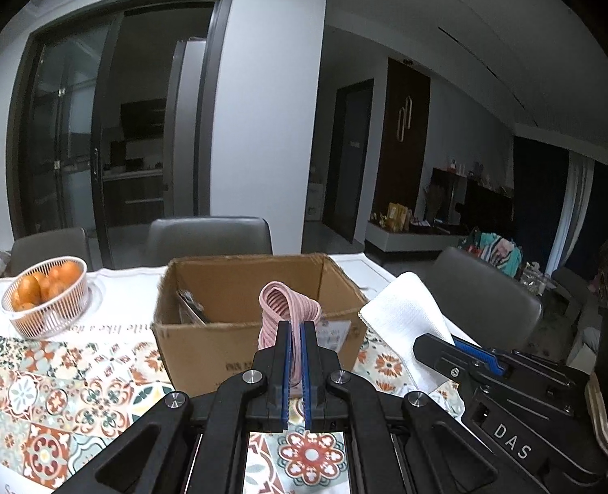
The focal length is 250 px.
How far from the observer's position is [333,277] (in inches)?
13.82

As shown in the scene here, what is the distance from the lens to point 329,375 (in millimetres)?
77

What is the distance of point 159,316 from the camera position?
8.26 inches

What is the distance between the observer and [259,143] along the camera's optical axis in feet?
4.289

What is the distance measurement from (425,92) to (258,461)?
3311 mm

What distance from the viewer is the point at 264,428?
2.48 inches

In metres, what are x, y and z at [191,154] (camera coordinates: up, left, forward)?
(0.554, 0.651, 1.293)

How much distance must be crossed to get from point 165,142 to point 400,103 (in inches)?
91.24

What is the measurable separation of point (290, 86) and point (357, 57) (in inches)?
81.82

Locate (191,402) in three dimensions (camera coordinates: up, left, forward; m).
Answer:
(-0.050, 0.036, 0.063)

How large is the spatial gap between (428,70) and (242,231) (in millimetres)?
3047

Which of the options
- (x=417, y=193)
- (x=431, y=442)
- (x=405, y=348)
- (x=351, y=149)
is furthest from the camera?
(x=351, y=149)

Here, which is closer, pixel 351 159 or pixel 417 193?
pixel 417 193

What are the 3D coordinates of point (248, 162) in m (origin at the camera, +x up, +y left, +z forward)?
(0.476, 0.305, 1.331)

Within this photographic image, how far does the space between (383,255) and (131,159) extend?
348.4cm

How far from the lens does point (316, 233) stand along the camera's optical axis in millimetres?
3289

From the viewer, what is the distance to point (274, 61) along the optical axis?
44.77 inches

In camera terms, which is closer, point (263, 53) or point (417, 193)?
point (263, 53)

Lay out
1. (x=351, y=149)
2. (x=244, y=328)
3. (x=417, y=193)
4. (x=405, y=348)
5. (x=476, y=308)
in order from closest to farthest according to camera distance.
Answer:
(x=405, y=348)
(x=244, y=328)
(x=476, y=308)
(x=417, y=193)
(x=351, y=149)

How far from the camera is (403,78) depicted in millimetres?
2155

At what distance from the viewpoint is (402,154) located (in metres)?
2.495

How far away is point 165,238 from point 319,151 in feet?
10.899

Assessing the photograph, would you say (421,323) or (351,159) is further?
(351,159)
